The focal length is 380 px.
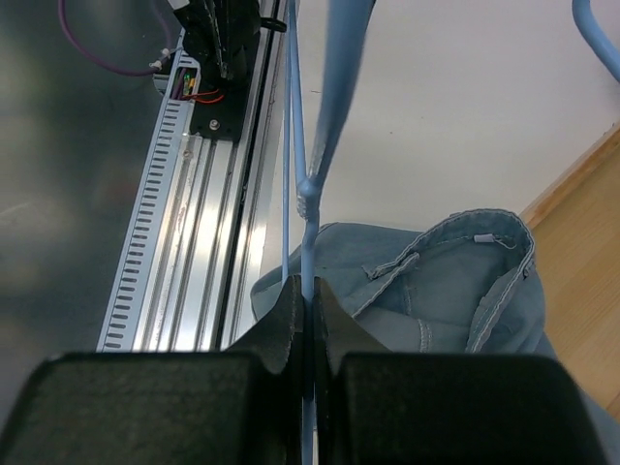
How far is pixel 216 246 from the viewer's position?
0.47 metres

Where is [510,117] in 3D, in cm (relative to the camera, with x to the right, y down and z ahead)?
(28.5, -17.3, 54.7)

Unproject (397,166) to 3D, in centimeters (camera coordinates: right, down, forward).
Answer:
(11.4, -9.6, 51.7)

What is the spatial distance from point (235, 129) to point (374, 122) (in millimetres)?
193

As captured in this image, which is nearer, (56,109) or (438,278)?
(438,278)

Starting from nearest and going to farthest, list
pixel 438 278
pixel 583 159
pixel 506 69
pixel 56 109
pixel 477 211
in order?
pixel 477 211, pixel 438 278, pixel 583 159, pixel 56 109, pixel 506 69

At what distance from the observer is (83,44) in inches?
22.01

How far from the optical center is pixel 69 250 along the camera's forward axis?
0.46m

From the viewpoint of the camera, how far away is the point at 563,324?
0.46 metres

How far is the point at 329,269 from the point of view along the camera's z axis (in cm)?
42.3

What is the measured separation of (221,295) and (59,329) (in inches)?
7.44

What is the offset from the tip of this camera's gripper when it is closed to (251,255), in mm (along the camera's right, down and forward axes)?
(-76, 4, 324)

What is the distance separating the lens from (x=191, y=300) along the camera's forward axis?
452 millimetres

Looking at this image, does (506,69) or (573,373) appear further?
(506,69)

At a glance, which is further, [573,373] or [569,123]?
[569,123]

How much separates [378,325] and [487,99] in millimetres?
391

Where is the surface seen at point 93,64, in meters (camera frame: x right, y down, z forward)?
(-0.322, -0.252, 0.548)

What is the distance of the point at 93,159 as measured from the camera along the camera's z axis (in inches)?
19.78

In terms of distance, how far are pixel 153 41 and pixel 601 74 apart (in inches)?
26.90

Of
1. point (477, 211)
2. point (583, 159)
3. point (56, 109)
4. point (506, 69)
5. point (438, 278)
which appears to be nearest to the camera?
point (477, 211)

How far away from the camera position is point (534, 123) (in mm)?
545

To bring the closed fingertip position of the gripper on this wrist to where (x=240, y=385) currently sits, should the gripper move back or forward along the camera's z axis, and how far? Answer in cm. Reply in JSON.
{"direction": "back", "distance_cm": 11.6}

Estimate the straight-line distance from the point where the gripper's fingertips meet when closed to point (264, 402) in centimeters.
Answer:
10.3

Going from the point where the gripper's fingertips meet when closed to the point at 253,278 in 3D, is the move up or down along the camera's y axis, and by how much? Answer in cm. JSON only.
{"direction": "down", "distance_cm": 3.2}

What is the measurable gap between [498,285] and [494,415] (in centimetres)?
38.3

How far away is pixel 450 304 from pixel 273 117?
0.34 metres

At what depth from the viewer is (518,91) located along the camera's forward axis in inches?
22.09
